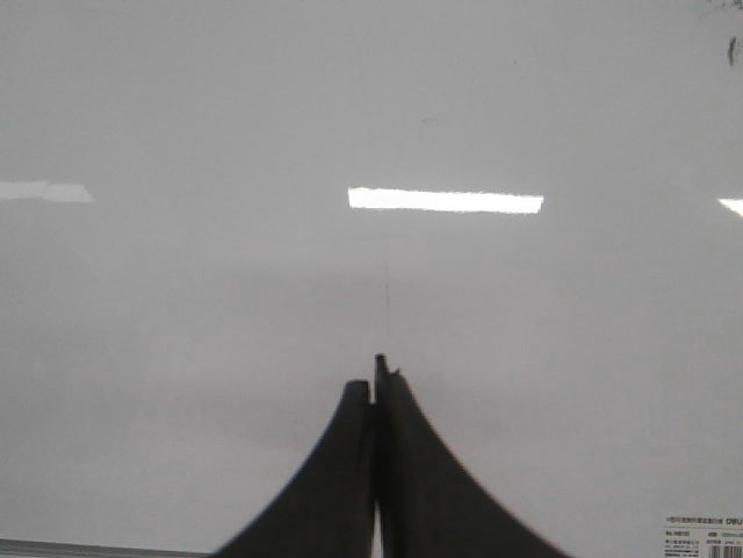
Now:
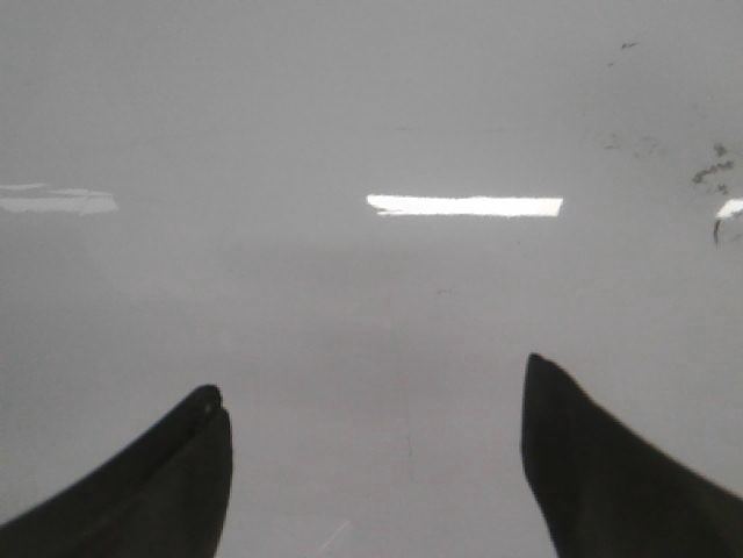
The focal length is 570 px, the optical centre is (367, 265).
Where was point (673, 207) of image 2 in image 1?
[686, 20]
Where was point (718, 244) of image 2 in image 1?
[733, 63]
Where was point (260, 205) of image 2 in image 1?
[224, 17]
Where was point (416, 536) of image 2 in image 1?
hidden
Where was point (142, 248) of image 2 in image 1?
[87, 68]
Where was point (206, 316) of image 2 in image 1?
[159, 148]
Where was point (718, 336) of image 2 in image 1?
[732, 167]
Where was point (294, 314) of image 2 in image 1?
[261, 145]
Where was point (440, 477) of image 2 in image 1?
[423, 331]
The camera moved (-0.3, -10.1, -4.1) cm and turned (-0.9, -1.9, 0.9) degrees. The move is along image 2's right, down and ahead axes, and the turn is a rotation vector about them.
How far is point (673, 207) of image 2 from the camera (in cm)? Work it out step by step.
Same point in image 1: (686, 20)
Lens distortion: small
With the camera's turn undone = (686, 20) rotated by (0.9, 1.9, -0.9) degrees = (710, -1)
Parallax in y = -1 - 207 = -208 px
Pixels from centre = -1 - 265 = -266 px
Depth = (focal length * move down - pixels from centre * move ahead) / parallax = (570 * (-10.1) - (-266) * (-4.1)) / (-208) = (-5757 - 1090.6) / (-208) = -6847.6 / (-208) = 32.9 cm
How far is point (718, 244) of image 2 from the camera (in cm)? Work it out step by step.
Same point in image 1: (733, 63)
Lens distortion: small
With the camera's turn undone = (733, 63) rotated by (0.9, 1.9, -0.9) degrees = (759, 42)
Parallax in y = 42 - 244 = -202 px
Pixels from centre = 42 - 265 = -223 px
Depth = (focal length * move down - pixels from centre * move ahead) / parallax = (570 * (-10.1) - (-223) * (-4.1)) / (-202) = (-5757 - 914.3) / (-202) = -6671.3 / (-202) = 33.0 cm
